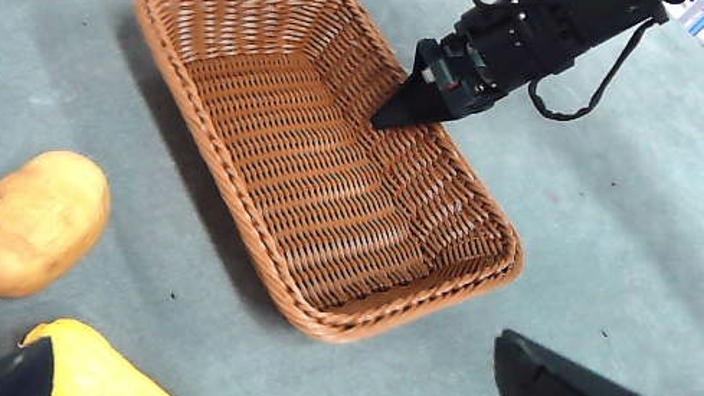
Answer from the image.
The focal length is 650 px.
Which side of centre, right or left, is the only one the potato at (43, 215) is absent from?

right

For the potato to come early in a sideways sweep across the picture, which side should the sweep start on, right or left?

left

